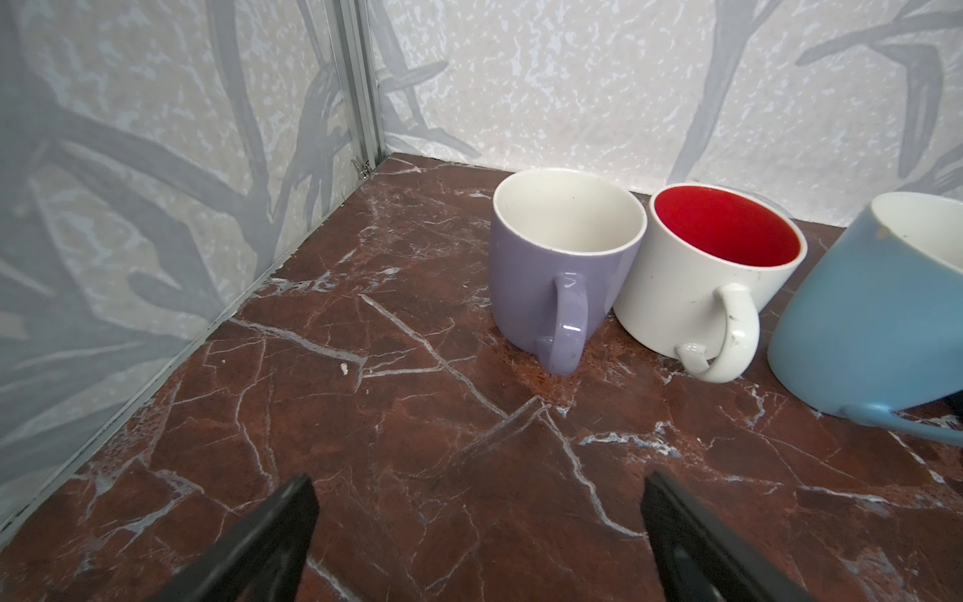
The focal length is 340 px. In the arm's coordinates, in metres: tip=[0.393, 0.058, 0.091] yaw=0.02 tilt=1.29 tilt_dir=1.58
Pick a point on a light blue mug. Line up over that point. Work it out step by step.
Light blue mug: pixel (867, 337)
Where the gripper would land: (471, 567)
Gap right in the picture ≈ 0.197 m
Gap up in the picture ≈ 0.074 m
Picture right, in the arm's axes = (cos(yaw), sin(yaw)) = (cos(0.02), sin(0.02)) = (1.000, 0.020)
Picture up, in the arm's axes = (-sin(yaw), cos(yaw)) = (-0.020, 1.000)
Move = gap right × picture right + gap up × picture up = 0.197 × (1.000, 0.020) + 0.074 × (-0.020, 1.000) = (0.196, 0.078) m
Target = tip + move = (0.393, 0.058) + (0.196, 0.078) = (0.589, 0.136) m
Distance to move = √(0.196² + 0.078²) = 0.211 m
Lined up to begin with (within 0.02 m)? 0.211 ≥ 0.02, so no
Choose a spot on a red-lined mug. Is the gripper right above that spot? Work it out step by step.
Red-lined mug: pixel (700, 304)
Where the gripper would land: (471, 567)
Gap right in the picture ≈ 0.127 m
Gap up in the picture ≈ 0.100 m
Picture right, in the arm's axes = (cos(yaw), sin(yaw)) = (cos(0.02), sin(0.02)) = (1.000, 0.020)
Picture up, in the arm's axes = (-sin(yaw), cos(yaw)) = (-0.020, 1.000)
Move = gap right × picture right + gap up × picture up = 0.127 × (1.000, 0.020) + 0.100 × (-0.020, 1.000) = (0.125, 0.103) m
Target = tip + move = (0.393, 0.058) + (0.125, 0.103) = (0.518, 0.161) m
Distance to move = √(0.125² + 0.103²) = 0.162 m
Lined up (within 0.02 m)? 0.162 ≥ 0.02, so no
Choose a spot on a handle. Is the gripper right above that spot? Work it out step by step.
Handle: pixel (559, 349)
Where the gripper would land: (471, 567)
Gap right in the picture ≈ 0.039 m
Gap up in the picture ≈ 0.065 m
Picture right, in the arm's axes = (cos(yaw), sin(yaw)) = (cos(0.02), sin(0.02)) = (1.000, 0.020)
Picture up, in the arm's axes = (-sin(yaw), cos(yaw)) = (-0.020, 1.000)
Move = gap right × picture right + gap up × picture up = 0.039 × (1.000, 0.020) + 0.065 × (-0.020, 1.000) = (0.038, 0.066) m
Target = tip + move = (0.393, 0.058) + (0.038, 0.066) = (0.431, 0.124) m
Distance to move = √(0.038² + 0.066²) = 0.076 m
Lined up (within 0.02 m)? 0.076 ≥ 0.02, so no
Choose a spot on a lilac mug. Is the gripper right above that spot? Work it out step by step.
Lilac mug: pixel (570, 222)
Where the gripper would land: (471, 567)
Gap right in the picture ≈ 0.066 m
Gap up in the picture ≈ 0.171 m
Picture right, in the arm's axes = (cos(yaw), sin(yaw)) = (cos(0.02), sin(0.02)) = (1.000, 0.020)
Picture up, in the arm's axes = (-sin(yaw), cos(yaw)) = (-0.020, 1.000)
Move = gap right × picture right + gap up × picture up = 0.066 × (1.000, 0.020) + 0.171 × (-0.020, 1.000) = (0.063, 0.172) m
Target = tip + move = (0.393, 0.058) + (0.063, 0.172) = (0.456, 0.230) m
Distance to move = √(0.063² + 0.172²) = 0.183 m
Lined up (within 0.02 m)? 0.183 ≥ 0.02, so no
